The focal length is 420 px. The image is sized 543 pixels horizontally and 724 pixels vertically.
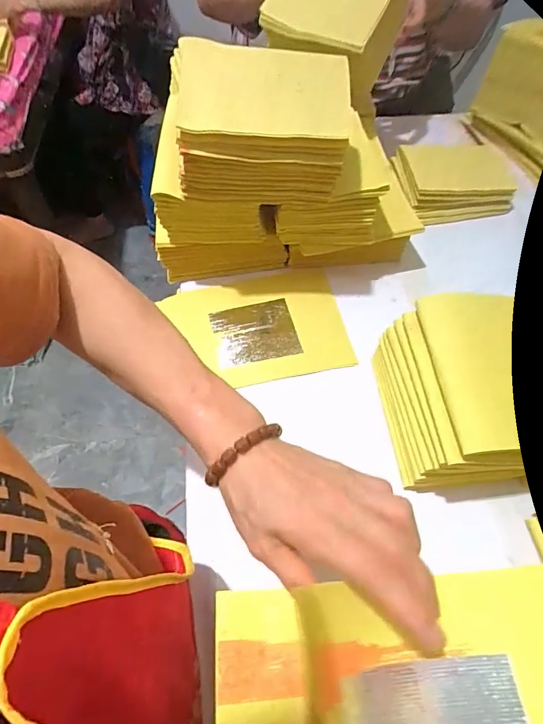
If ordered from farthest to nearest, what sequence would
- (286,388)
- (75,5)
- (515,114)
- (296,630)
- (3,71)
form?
(75,5) > (3,71) > (515,114) > (286,388) > (296,630)

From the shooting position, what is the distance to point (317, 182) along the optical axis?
44.0 centimetres

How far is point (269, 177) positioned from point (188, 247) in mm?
153

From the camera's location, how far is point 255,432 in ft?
0.858

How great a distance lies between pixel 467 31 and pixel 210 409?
3.446 feet

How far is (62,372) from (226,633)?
1.472 meters

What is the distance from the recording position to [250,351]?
51.8cm

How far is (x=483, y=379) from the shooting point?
434mm

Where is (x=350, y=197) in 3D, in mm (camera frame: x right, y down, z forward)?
(90, -187, 479)

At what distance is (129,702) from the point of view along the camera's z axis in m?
0.189

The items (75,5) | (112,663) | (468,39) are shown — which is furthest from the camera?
(75,5)

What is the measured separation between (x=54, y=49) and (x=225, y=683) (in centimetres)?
164.0

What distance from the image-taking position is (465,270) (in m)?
0.688

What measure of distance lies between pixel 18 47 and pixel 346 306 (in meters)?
1.323

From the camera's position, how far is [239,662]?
0.228 metres

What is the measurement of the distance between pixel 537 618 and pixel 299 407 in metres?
1.232

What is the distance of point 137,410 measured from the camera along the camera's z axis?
1.450 metres

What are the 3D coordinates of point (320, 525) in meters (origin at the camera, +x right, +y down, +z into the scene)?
(0.026, 0.086, 0.221)

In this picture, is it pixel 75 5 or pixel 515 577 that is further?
pixel 515 577

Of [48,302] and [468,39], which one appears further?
[468,39]

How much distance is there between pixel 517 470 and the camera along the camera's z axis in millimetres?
404

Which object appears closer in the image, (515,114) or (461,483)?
(461,483)

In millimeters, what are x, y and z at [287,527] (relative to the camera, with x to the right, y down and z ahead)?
(9, 89, 226)
